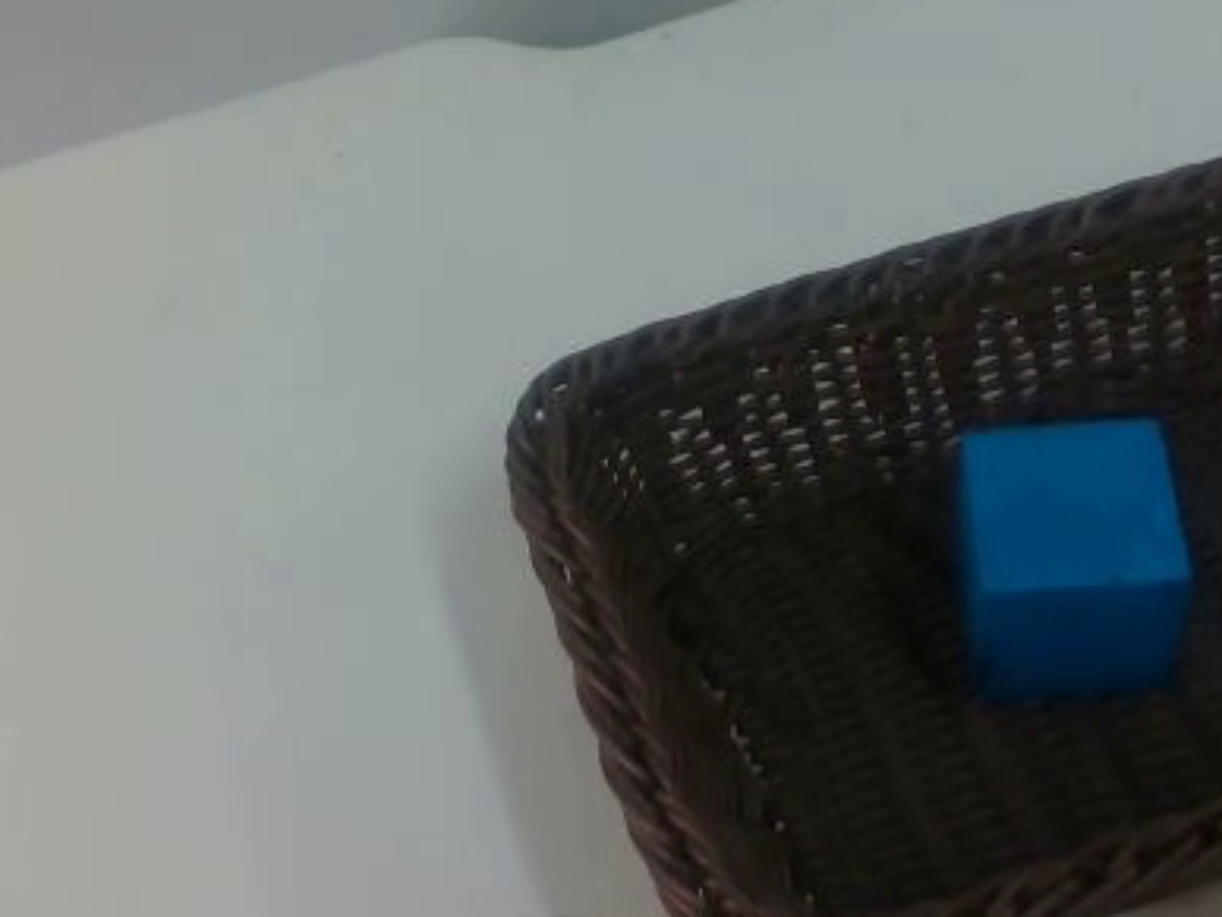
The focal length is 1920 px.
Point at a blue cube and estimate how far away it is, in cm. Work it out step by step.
Location: (1075, 556)
Endpoints: (1065, 423), (1086, 693)
Span in the image = sqrt((1086 - 1065)^2 + (693 - 423)^2) = 271 px
True span ≈ 7.0 cm
Depth = focal length * true span / span in the image = 1920 * 7.0 / 271 = 49.6 cm
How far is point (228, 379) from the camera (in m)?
0.609
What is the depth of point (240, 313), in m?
0.626
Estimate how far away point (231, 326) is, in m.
0.622
